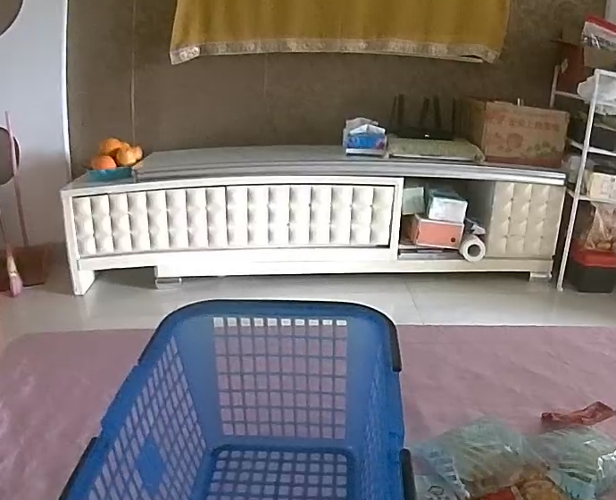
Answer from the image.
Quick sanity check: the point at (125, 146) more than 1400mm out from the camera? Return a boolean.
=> True
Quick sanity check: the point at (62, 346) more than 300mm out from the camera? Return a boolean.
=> True
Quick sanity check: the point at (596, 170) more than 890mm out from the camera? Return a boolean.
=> True
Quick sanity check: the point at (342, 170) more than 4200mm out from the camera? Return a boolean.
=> False
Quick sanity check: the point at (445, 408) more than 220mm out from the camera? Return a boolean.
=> True
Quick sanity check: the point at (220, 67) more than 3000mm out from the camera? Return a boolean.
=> False
